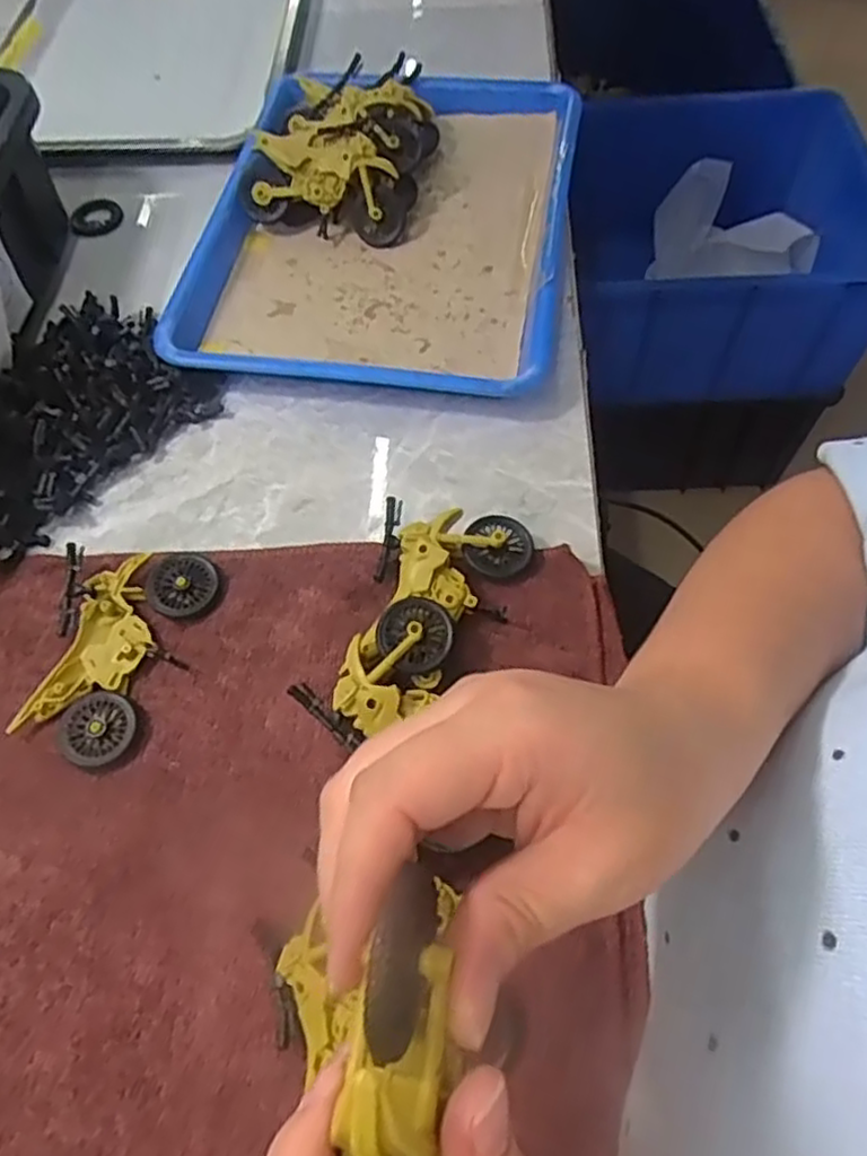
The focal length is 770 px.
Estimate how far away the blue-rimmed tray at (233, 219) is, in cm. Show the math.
Edges: (158, 320), (559, 317)
True size ≈ 28.6 cm
Apparent size = √((559 - 158)² + (320 - 317)²) = 401 px
Distance = focal length × true size / apparent size = 770 × 28.6 / 401 = 54.9 cm
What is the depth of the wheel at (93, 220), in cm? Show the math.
Edges: (69, 219), (123, 219)
True size ≈ 4.2 cm
Apparent size = 123 - 69 = 54 px
Distance = focal length × true size / apparent size = 770 × 4.2 / 54 = 59.9 cm
